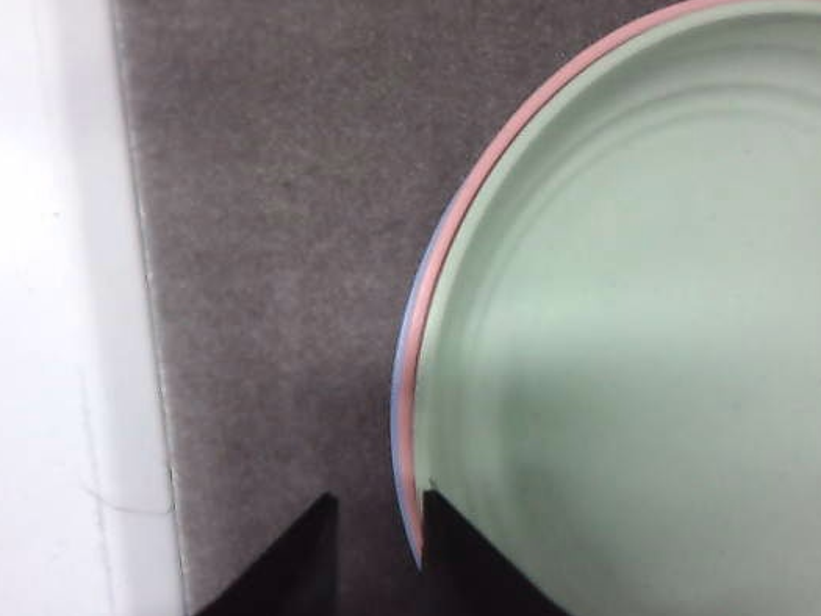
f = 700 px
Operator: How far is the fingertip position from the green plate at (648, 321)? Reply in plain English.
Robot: approx 4.1 inches
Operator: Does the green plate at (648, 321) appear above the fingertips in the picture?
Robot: yes
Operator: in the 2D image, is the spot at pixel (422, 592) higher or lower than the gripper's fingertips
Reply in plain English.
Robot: In the 2D image, the spot at pixel (422, 592) appears lower than the gripper's fingertips.
